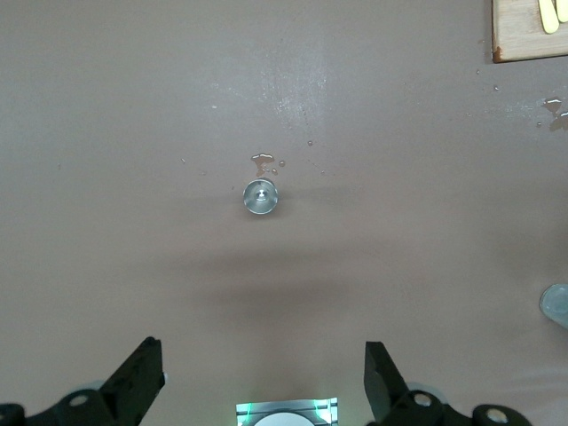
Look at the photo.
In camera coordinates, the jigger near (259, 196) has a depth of 588 millimetres.
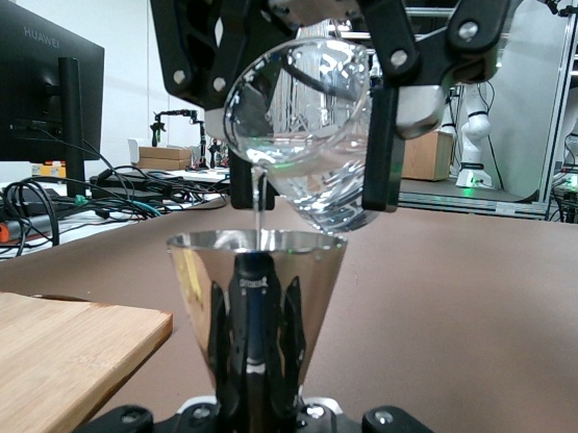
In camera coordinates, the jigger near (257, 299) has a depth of 98 millimetres.
